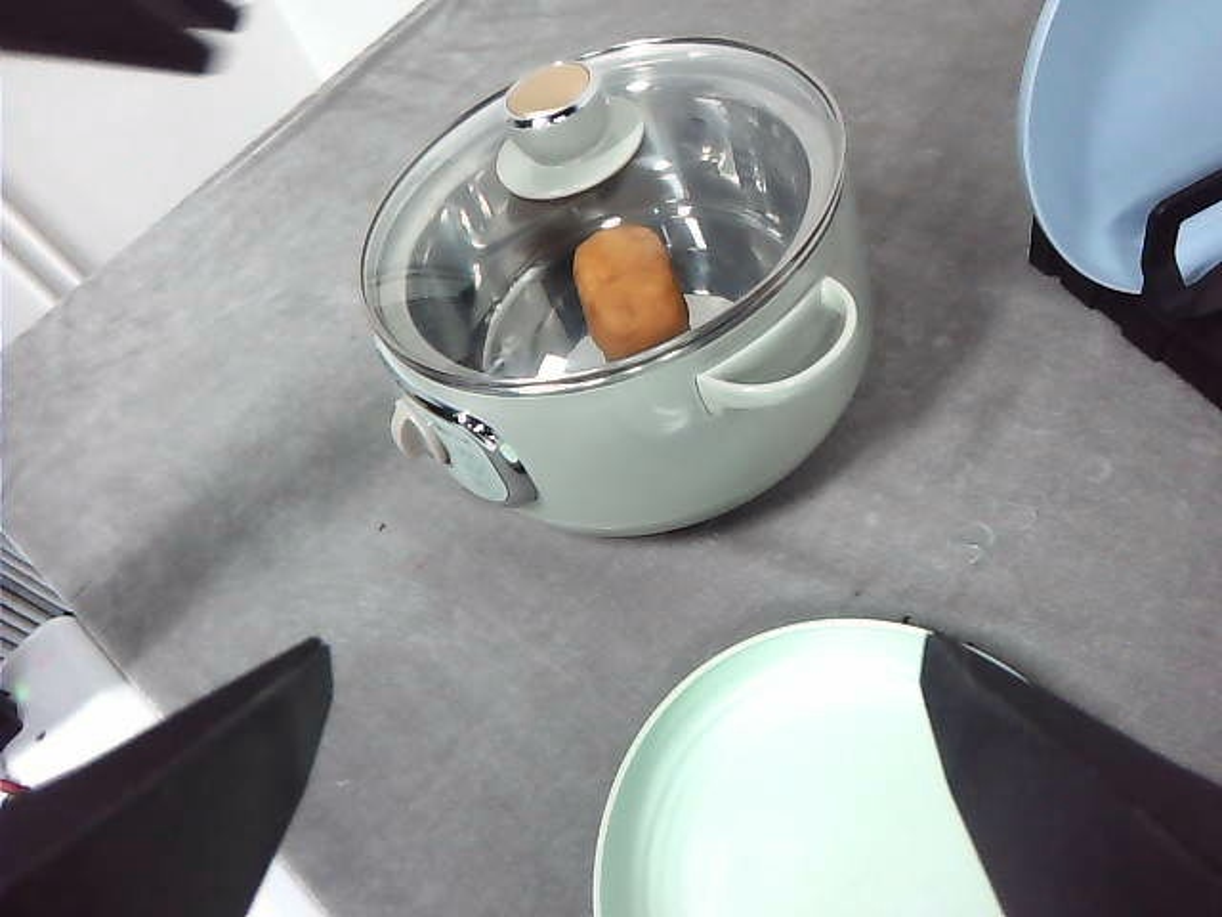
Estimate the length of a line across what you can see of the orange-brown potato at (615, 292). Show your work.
True span ≈ 5.0 cm
Opposite edges: (581, 304), (675, 272)
Span in the image = √((675 − 581)² + (304 − 272)²) = 99 px
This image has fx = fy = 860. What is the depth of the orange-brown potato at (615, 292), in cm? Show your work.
Distance = focal length × true span / span in the image = 860 × 5.0 / 99 = 43.4 cm
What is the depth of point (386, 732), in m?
0.433
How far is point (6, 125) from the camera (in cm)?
123.8
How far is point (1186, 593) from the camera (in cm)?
36.2
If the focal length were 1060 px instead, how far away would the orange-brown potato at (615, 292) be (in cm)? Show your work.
Distance = focal length × true span / span in the image = 1060 × 5.0 / 99 = 53.5 cm
